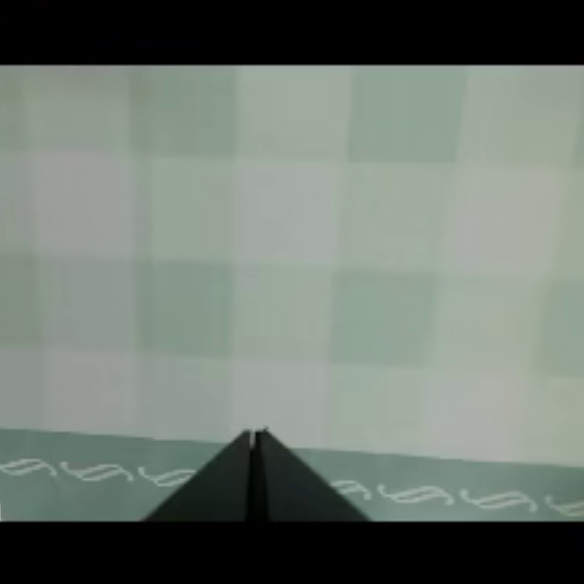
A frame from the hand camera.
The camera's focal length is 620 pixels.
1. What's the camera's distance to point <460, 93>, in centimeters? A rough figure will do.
About 24 cm from the camera.
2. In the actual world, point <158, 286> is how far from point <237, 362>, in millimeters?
Roughly 48 mm.
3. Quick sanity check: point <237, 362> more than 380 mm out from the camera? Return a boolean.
false
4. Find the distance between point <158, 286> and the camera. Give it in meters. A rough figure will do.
Approximately 0.26 m.
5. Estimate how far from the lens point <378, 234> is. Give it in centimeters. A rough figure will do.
Roughly 26 cm.
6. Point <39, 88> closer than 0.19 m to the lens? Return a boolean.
false
